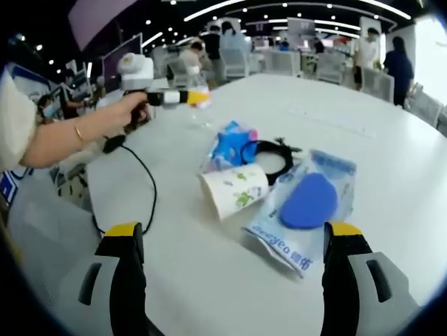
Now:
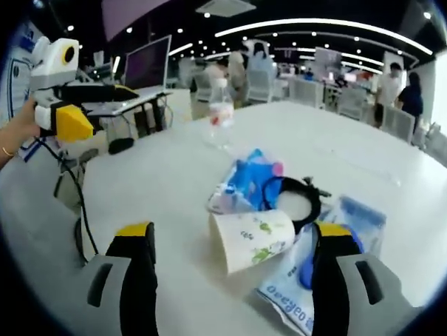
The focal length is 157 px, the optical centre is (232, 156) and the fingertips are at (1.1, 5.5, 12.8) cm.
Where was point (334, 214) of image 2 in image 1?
[305, 166]
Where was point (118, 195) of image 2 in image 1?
[121, 184]
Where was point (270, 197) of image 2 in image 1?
[248, 158]
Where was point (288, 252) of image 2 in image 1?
[267, 197]
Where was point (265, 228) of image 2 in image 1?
[241, 177]
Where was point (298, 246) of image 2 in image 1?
[275, 193]
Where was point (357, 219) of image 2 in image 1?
[327, 168]
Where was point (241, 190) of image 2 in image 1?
[222, 154]
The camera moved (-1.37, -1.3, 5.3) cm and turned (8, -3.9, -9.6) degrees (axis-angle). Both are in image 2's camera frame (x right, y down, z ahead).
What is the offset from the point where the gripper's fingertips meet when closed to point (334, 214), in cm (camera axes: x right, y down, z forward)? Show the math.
In image 1: (305, 166)
Lens distortion: too large to triangulate
Depth ≈ 18.7 cm
Right of the camera ≈ 15.4 cm
Down from the camera ≈ 8.9 cm
Offset = (right, down, depth) - fingertips = (15.4, 8.9, 18.7) - (1.1, 5.5, 12.8) = (14.3, 3.4, 5.9) cm
Would closing now pinch that exact spot? no
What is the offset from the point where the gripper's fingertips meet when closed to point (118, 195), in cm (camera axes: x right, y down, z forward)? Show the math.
In image 1: (121, 184)
Lens distortion: too large to triangulate
Depth ≈ 24.6 cm
Right of the camera ≈ -22.7 cm
Down from the camera ≈ 7.9 cm
Offset = (right, down, depth) - fingertips = (-22.7, 7.9, 24.6) - (1.1, 5.5, 12.8) = (-23.8, 2.4, 11.8) cm
Would closing now pinch that exact spot? no
